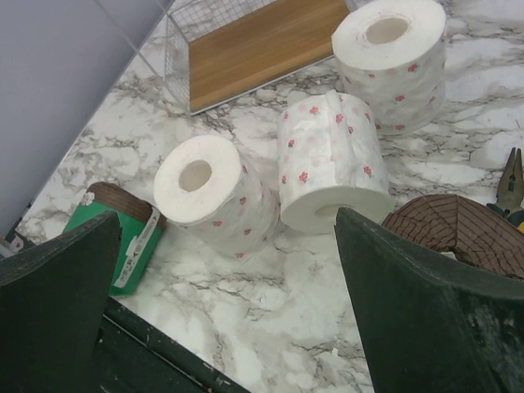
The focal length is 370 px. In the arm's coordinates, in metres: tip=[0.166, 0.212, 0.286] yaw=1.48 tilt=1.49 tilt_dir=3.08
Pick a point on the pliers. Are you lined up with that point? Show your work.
Pliers: pixel (510, 191)
Going straight down, the gripper lands at: (355, 338)
Gap right in the picture ≈ 0.171 m
Gap up in the picture ≈ 0.112 m
Picture right, in the arm's axes = (cos(yaw), sin(yaw)) = (cos(1.48), sin(1.48)) = (0.091, 0.996)
Picture up, in the arm's axes = (-sin(yaw), cos(yaw)) = (-0.996, 0.091)
Move = gap right × picture right + gap up × picture up = 0.171 × (0.091, 0.996) + 0.112 × (-0.996, 0.091) = (-0.096, 0.181) m
New position = tip + move = (0.166, 0.212) + (-0.096, 0.181) = (0.070, 0.393) m
Distance to move = √((-0.096)² + 0.181²) = 0.205 m
Lined up (within 0.02 m)? 0.205 ≥ 0.02, so no
